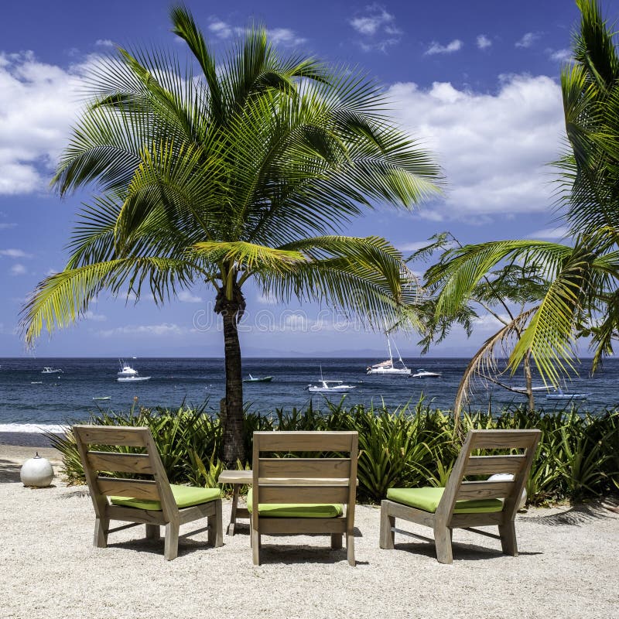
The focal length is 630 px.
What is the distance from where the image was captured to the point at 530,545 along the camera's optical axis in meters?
5.38

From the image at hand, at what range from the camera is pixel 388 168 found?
7.88 metres

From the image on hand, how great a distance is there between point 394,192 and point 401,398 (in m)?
34.6

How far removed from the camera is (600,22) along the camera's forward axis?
25.2 feet

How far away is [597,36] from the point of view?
7.73 metres

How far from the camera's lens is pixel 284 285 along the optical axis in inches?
318

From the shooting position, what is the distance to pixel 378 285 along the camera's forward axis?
7926 mm

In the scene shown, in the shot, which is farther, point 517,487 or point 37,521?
point 37,521

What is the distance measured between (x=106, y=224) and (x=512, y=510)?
18.7 feet

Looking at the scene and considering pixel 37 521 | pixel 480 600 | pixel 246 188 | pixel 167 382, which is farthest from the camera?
pixel 167 382

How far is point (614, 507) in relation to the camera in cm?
677

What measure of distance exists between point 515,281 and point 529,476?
5911 mm

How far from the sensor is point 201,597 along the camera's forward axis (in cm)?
385

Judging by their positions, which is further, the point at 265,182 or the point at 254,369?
the point at 254,369

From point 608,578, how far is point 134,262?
5.39 m

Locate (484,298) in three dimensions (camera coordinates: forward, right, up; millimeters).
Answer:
(12734, 3541, 227)

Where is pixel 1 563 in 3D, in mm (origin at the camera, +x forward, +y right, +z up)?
(4559, -2224, -1838)

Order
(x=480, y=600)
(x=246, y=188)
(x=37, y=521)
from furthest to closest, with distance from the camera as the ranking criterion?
(x=246, y=188)
(x=37, y=521)
(x=480, y=600)

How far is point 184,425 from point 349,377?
5939cm

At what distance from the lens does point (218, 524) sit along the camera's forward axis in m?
5.10

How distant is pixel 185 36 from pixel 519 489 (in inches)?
265

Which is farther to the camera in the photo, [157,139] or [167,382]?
[167,382]

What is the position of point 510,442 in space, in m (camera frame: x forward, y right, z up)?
(4.71, 1.50, -0.99)
